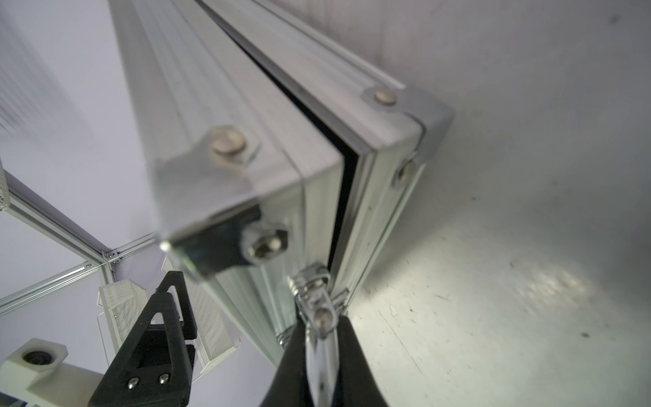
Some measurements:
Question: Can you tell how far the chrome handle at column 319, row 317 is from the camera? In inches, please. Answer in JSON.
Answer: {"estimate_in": 2.7}

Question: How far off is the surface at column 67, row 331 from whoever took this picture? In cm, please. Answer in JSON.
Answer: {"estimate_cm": 68.5}

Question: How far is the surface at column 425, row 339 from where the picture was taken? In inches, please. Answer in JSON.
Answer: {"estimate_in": 5.4}

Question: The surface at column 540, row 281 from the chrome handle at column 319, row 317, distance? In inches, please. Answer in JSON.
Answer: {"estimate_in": 2.9}

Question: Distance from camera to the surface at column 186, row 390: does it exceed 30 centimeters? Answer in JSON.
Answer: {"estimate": false}

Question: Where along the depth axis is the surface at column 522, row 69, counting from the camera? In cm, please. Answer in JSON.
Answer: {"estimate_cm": 5.6}

